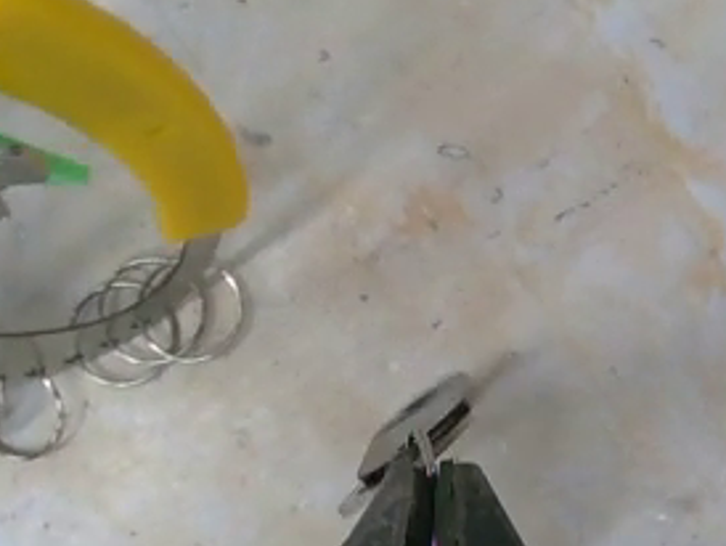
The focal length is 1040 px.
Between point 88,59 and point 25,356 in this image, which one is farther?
point 25,356

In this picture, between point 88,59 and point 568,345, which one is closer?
point 88,59

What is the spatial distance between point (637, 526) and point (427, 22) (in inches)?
4.60

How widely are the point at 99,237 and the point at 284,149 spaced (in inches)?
1.75

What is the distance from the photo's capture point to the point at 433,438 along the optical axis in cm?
22.0

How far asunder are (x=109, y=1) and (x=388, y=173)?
0.071m

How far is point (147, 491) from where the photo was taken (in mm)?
228

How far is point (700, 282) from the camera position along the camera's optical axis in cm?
21.6

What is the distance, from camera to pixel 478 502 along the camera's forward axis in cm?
12.2

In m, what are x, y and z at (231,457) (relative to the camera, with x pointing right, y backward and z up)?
(-0.028, -0.226, -0.040)

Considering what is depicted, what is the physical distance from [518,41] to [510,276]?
0.051m

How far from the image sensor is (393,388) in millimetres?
223

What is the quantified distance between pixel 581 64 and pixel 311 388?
0.090m

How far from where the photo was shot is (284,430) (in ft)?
0.738

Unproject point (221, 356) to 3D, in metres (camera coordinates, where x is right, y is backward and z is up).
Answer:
(-0.030, -0.228, -0.018)

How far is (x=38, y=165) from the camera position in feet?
0.765

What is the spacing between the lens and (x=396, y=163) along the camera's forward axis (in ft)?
0.740

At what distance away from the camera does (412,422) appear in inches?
8.72

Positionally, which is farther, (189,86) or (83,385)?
(83,385)

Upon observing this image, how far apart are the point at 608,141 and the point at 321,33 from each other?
0.066 meters

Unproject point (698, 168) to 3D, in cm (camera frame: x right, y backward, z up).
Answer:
(7.2, -21.8, 2.2)
